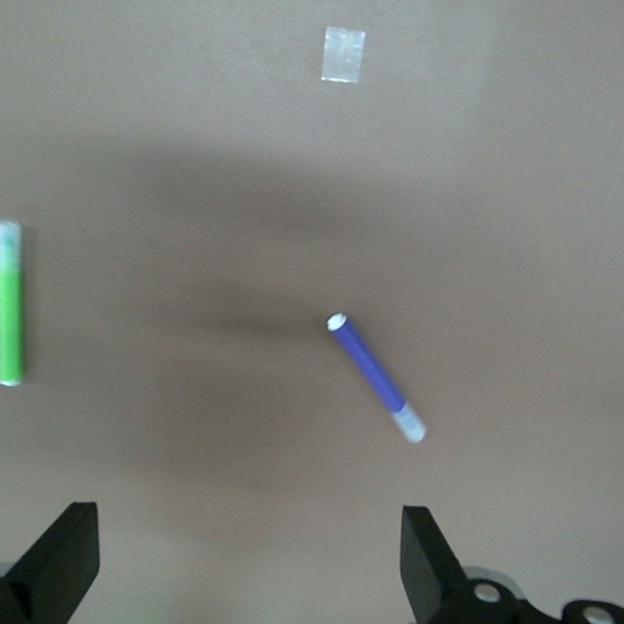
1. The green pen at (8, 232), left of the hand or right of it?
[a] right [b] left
[b]
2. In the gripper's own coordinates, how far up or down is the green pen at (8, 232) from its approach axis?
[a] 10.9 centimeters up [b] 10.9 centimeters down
[a]
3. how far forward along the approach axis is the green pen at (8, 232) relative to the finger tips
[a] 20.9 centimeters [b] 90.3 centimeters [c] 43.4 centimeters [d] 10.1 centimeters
[a]
